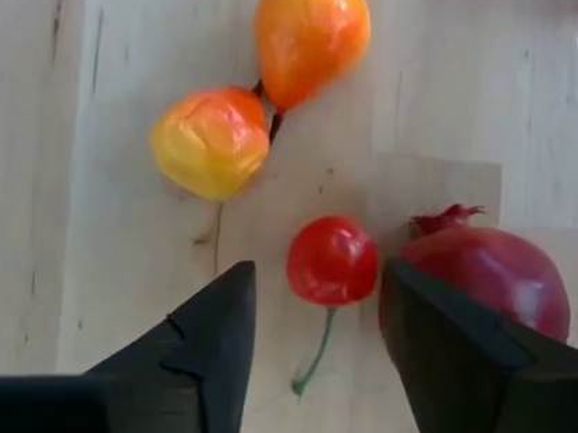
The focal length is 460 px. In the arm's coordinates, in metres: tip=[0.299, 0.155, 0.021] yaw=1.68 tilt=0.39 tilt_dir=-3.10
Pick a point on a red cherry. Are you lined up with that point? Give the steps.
Red cherry: pixel (332, 261)
Where the gripper would land: (325, 280)
Error right in the picture: about 0.002 m
Error up in the picture: about 0.005 m
Picture right, in the arm's axes = (cos(yaw), sin(yaw)) = (cos(1.68), sin(1.68)) = (-0.109, 0.994)
Picture up, in the arm's axes = (-sin(yaw), cos(yaw)) = (-0.994, -0.109)
Move = error right * picture right + error up * picture up = 0.002 * (-0.109, 0.994) + 0.005 * (-0.994, -0.109) = (-0.005, 0.001) m
New position = tip + move = (0.299, 0.155) + (-0.005, 0.001) = (0.294, 0.156) m
Length of the move = sqrt((-0.005)^2 + 0.001^2) = 0.005 m
Lined up (within 0.02 m)? 0.005 < 0.02, so yes
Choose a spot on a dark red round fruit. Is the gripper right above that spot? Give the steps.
Dark red round fruit: pixel (486, 279)
Where the gripper would land: (325, 280)
Error right in the picture: about 0.035 m
Error up in the picture: about 0.002 m
Picture right, in the arm's axes = (cos(yaw), sin(yaw)) = (cos(1.68), sin(1.68)) = (-0.109, 0.994)
Picture up, in the arm's axes = (-sin(yaw), cos(yaw)) = (-0.994, -0.109)
Move = error right * picture right + error up * picture up = 0.035 * (-0.109, 0.994) + 0.002 * (-0.994, -0.109) = (-0.006, 0.035) m
New position = tip + move = (0.299, 0.155) + (-0.006, 0.035) = (0.293, 0.190) m
Length of the move = sqrt((-0.006)^2 + 0.035^2) = 0.036 m
Lined up (within 0.02 m)? 0.036 >= 0.02, so no
